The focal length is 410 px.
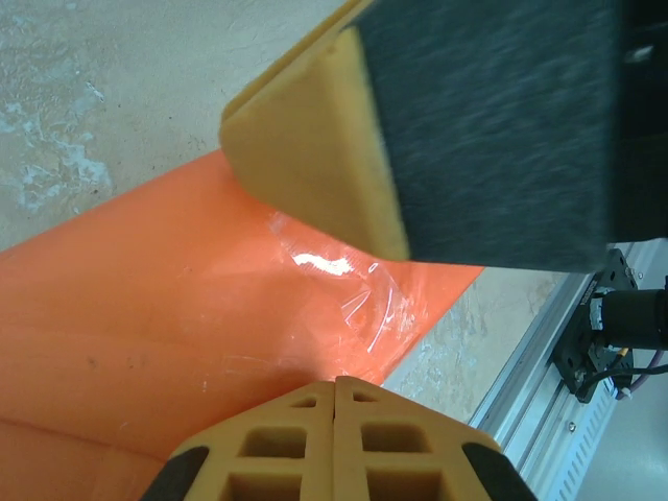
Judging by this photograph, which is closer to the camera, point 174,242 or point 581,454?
point 174,242

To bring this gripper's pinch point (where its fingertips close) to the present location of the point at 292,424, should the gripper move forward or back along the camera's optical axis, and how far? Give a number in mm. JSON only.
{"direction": "back", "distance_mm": 23}

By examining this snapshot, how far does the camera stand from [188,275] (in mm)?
78

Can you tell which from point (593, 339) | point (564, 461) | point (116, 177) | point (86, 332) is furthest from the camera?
point (593, 339)

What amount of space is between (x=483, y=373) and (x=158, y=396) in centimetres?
33.7

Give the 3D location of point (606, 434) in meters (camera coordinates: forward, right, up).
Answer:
(0.449, 0.310, -0.209)

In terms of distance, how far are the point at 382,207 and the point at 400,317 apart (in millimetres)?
54

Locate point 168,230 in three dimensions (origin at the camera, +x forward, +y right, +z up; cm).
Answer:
(7.8, -3.1, 0.3)

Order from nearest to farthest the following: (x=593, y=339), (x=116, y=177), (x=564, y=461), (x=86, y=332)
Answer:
(x=86, y=332) → (x=116, y=177) → (x=564, y=461) → (x=593, y=339)

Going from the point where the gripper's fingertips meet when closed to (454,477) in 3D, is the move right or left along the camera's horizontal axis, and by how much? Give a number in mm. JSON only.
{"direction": "right", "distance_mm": 16}

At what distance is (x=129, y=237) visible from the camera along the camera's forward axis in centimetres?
7.5

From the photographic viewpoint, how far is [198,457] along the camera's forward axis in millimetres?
61

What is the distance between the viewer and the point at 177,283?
0.077m

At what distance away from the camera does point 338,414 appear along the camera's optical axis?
0.073 meters

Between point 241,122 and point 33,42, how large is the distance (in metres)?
0.205

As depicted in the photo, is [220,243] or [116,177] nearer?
[220,243]

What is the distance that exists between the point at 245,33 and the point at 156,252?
0.792 ft

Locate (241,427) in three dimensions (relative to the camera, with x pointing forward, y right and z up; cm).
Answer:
(7.0, -1.5, -3.1)

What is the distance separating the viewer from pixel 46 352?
0.214ft

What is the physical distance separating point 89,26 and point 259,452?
24.4cm

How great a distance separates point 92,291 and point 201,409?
0.096ft

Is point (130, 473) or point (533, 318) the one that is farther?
point (533, 318)

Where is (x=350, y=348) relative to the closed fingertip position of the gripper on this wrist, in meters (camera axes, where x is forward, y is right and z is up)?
(0.005, 0.004, 0.010)

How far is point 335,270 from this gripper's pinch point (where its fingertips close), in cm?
2.9

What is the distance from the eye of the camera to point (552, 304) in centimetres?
42.7

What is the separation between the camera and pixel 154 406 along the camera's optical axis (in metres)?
0.072

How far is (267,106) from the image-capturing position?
6.3 centimetres
